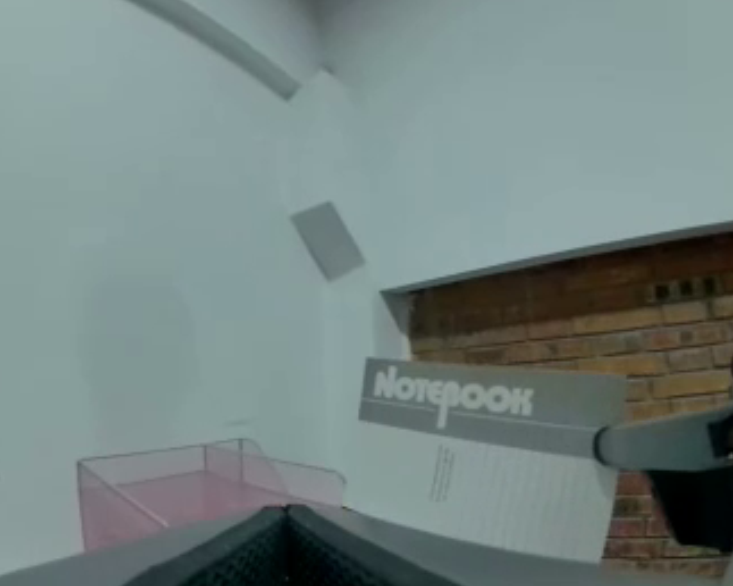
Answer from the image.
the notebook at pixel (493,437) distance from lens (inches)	9.0
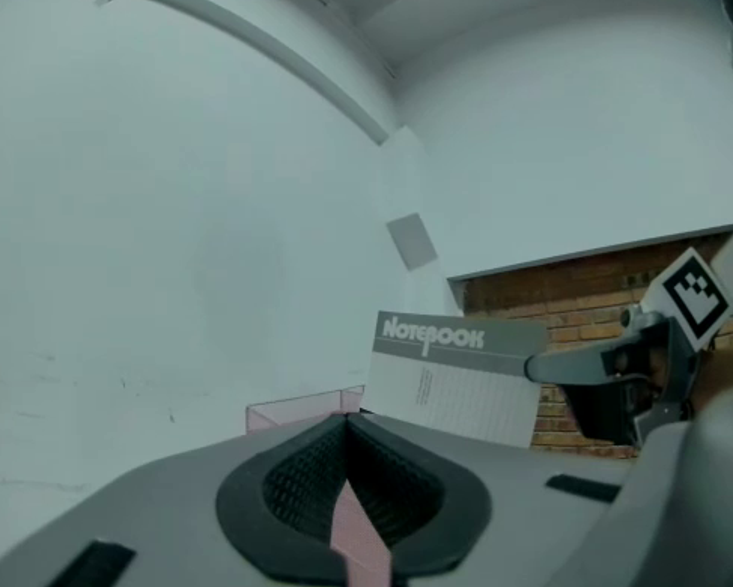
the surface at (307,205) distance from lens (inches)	23.2
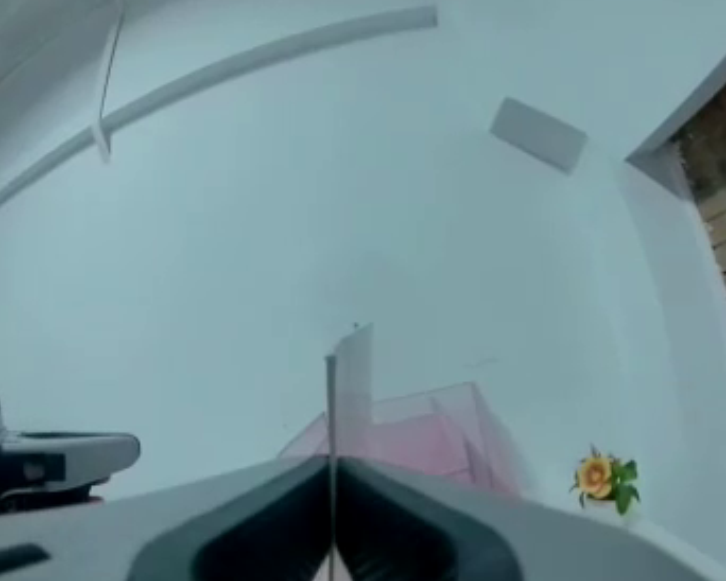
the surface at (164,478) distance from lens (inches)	27.1
